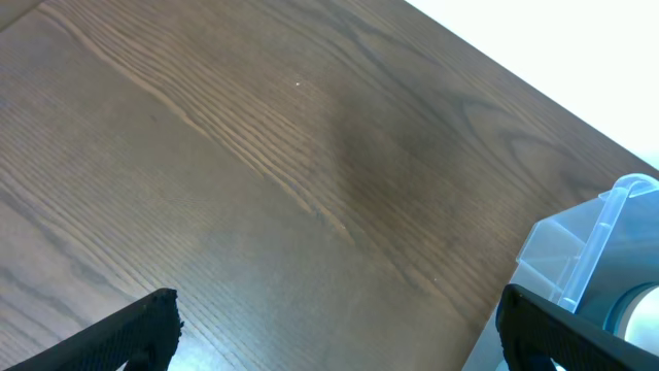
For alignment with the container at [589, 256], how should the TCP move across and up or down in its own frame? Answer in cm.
right: 22.2 cm and down: 10.7 cm
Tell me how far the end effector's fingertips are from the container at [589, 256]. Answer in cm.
29.3 cm
